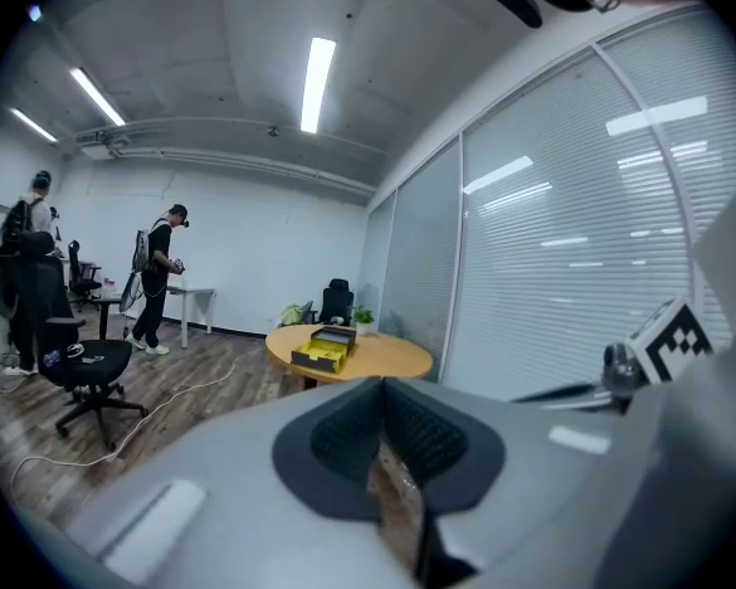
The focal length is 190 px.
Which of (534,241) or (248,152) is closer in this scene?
(534,241)

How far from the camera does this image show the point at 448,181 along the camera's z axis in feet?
4.02

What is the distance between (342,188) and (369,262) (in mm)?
1362

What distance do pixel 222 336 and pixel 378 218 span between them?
302.8 cm

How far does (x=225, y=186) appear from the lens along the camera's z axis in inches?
101.27

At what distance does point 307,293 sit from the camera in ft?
10.26

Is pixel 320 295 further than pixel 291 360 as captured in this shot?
Yes

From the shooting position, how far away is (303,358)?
72.3 cm

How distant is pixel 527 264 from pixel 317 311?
9.006 ft

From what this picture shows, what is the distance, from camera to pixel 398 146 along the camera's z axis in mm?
2227

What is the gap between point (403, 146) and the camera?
207.1cm

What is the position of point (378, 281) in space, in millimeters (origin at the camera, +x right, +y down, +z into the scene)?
(124, -163, 2330)

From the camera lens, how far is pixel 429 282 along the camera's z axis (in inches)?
53.53

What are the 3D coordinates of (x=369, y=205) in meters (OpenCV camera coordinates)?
(0.014, -1.587, 3.176)

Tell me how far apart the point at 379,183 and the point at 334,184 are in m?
0.74

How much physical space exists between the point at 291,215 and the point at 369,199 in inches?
56.26

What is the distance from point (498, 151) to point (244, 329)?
376.3 cm

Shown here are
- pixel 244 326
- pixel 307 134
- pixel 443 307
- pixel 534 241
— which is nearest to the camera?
pixel 534 241

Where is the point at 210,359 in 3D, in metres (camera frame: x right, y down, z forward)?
(-1.801, 0.764, 1.796)

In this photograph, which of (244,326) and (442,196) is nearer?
(442,196)

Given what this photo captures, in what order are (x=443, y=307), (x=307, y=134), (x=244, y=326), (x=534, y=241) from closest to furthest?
(x=534, y=241)
(x=443, y=307)
(x=307, y=134)
(x=244, y=326)

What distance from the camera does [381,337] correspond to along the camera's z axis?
4.774 ft

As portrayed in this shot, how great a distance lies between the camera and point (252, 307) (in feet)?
9.43
